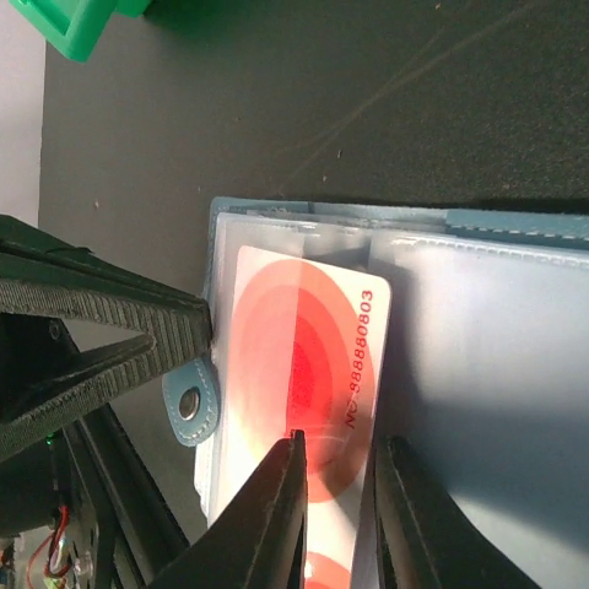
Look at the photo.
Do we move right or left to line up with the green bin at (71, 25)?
left
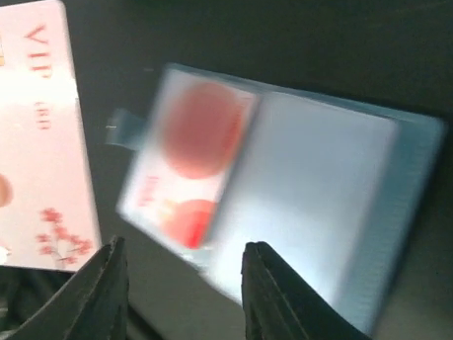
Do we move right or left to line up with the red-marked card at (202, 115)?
right
